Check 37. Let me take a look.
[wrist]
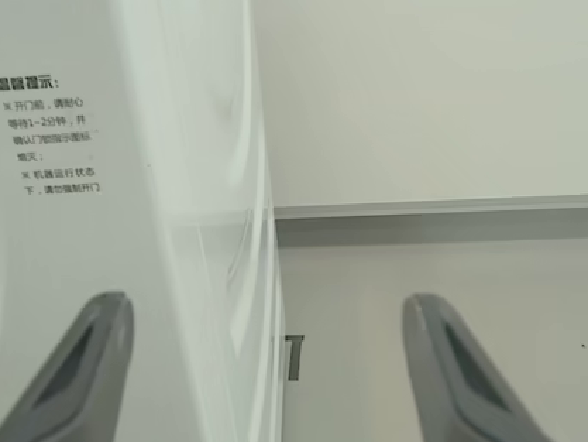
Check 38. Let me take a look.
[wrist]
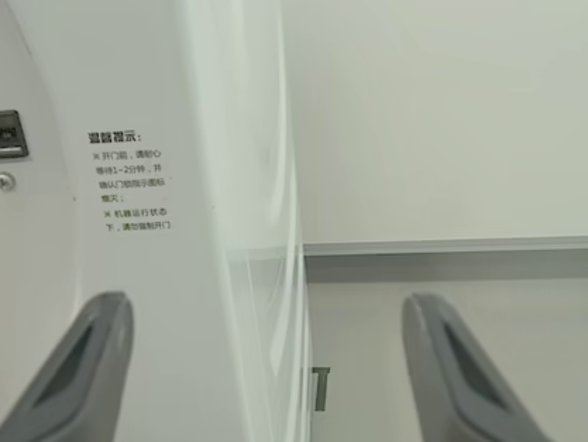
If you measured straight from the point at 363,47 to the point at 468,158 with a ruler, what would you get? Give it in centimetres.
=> 19.4cm
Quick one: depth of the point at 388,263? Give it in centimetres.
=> 108.3cm
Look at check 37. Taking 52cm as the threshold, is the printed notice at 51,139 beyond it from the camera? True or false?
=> False
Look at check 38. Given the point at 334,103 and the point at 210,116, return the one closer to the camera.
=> The point at 210,116
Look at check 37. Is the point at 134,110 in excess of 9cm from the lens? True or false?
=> True
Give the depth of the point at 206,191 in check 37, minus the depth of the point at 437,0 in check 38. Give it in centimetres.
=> -48.7cm
